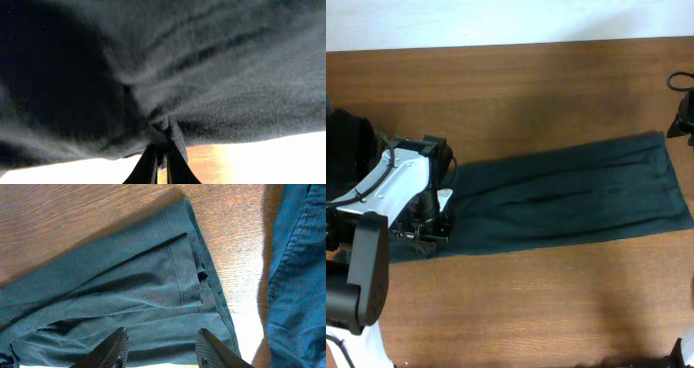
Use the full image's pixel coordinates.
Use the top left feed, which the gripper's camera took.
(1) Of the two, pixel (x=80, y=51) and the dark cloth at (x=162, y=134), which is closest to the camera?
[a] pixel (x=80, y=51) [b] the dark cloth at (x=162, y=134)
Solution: a
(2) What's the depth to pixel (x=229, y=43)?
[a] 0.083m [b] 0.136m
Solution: a
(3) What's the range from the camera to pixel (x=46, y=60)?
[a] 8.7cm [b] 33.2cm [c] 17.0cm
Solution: a
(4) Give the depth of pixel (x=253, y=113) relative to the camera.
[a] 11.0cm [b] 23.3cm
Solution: a
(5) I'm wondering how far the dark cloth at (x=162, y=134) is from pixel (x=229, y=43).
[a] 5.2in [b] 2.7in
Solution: b
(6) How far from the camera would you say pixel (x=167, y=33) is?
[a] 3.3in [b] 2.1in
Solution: a
